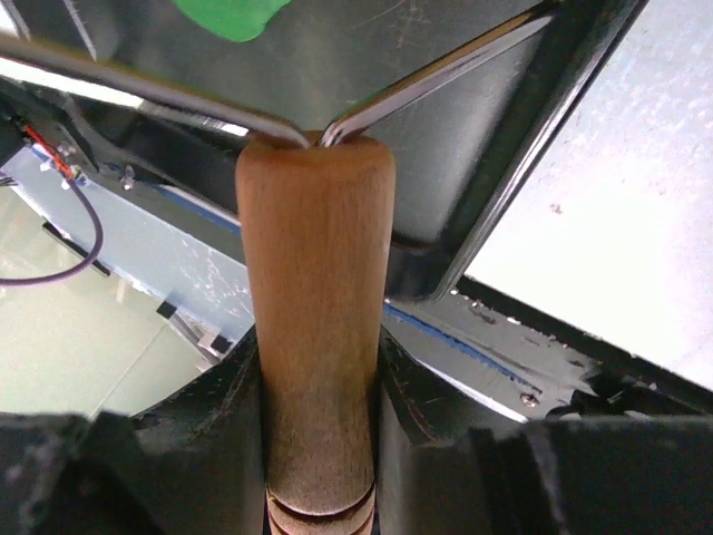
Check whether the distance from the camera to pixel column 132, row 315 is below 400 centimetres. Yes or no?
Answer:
yes
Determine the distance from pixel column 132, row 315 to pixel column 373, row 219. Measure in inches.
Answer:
80.9 inches
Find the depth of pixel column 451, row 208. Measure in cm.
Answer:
20.4 centimetres
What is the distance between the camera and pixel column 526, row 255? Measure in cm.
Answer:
20.6 centimetres
